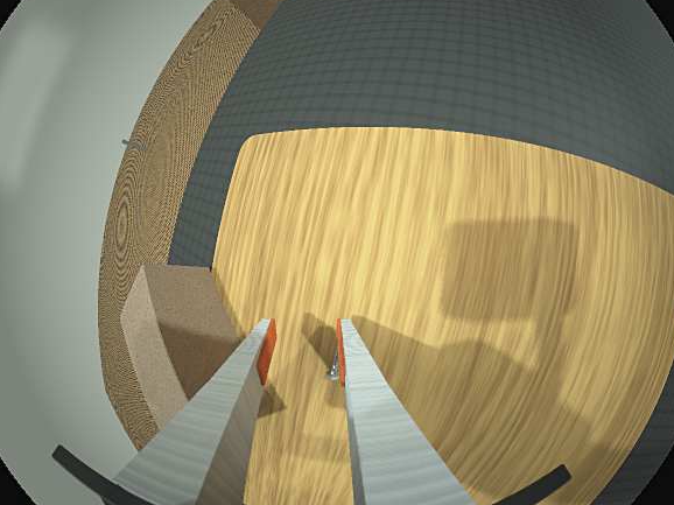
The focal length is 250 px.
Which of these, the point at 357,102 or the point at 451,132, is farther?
the point at 357,102

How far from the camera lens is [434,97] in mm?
111

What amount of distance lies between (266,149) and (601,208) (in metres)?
0.208

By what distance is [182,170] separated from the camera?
1.571 m

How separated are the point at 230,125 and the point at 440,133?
0.172 meters

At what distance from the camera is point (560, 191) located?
0.267ft

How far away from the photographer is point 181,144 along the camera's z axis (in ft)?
5.420

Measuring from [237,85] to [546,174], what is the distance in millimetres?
257

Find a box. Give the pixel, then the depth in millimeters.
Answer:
[176, 336], 115 millimeters

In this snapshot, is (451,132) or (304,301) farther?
(304,301)

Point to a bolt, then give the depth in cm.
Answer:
[334, 370], 11.9 cm

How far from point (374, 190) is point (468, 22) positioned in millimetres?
149

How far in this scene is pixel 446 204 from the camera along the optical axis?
107 mm

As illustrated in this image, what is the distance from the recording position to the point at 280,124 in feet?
0.510

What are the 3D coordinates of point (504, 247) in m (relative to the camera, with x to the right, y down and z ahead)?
(0.076, -0.001, 0.094)

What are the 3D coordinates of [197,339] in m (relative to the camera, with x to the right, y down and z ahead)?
(-0.083, 0.053, 0.126)

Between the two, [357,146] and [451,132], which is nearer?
[451,132]

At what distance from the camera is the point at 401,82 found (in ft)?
0.393

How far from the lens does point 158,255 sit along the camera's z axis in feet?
5.357
